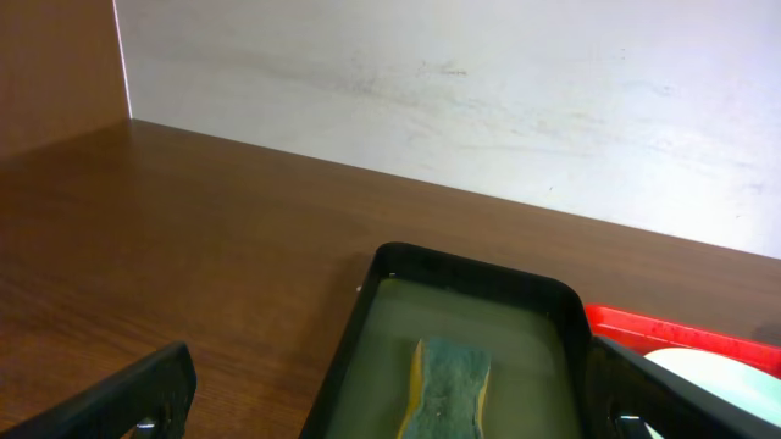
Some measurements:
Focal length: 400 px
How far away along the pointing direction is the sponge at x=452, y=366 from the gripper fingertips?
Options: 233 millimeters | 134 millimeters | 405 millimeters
134 millimeters
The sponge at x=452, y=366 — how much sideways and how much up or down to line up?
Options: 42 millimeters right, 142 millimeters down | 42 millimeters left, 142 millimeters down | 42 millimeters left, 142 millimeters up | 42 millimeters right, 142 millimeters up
42 millimeters right, 142 millimeters down
